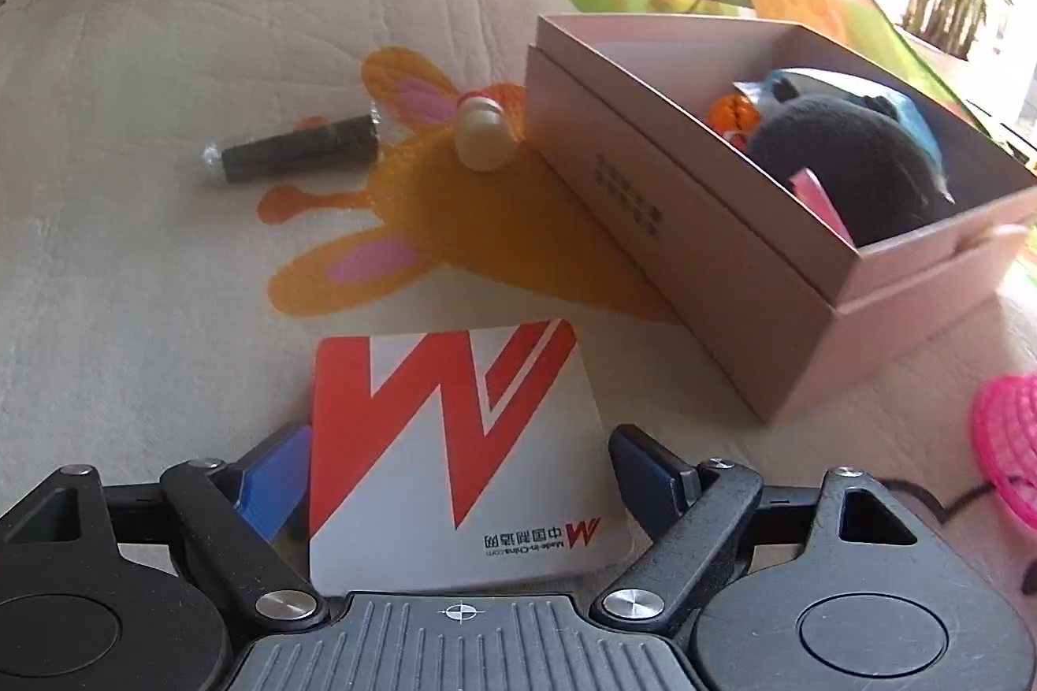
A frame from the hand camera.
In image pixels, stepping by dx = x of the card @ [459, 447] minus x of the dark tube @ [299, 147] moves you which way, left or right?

right

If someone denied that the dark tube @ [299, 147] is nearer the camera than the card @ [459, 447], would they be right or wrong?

right

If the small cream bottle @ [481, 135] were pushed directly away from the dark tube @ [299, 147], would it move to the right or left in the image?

right

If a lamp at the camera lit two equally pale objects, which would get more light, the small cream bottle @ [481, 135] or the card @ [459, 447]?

the card

